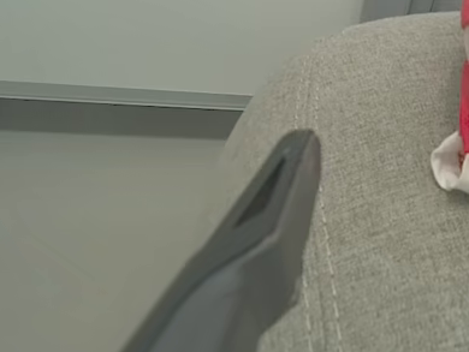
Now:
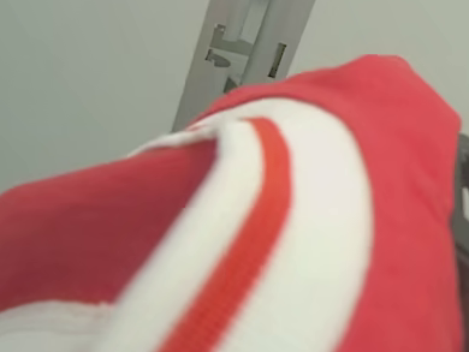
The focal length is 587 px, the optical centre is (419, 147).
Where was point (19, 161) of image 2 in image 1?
out of view
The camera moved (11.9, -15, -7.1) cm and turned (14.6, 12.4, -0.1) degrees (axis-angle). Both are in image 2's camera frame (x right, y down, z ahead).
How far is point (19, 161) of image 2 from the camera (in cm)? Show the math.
Same point in image 1: out of view, so can't triangulate
Depth by eye ≈ 52.1 cm
